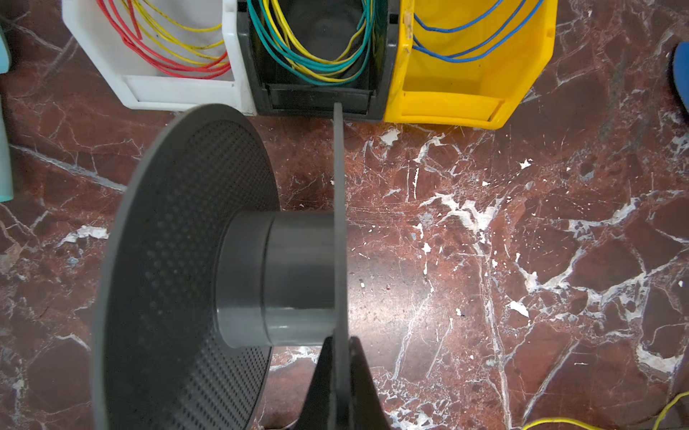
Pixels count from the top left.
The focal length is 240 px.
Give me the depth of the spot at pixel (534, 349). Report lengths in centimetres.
29.1
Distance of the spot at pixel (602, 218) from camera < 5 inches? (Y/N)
N
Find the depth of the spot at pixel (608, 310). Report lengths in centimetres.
29.2
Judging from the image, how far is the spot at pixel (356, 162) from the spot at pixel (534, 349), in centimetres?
30.0
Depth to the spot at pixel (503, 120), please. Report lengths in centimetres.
23.3
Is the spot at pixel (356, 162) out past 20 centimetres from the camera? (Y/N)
Y
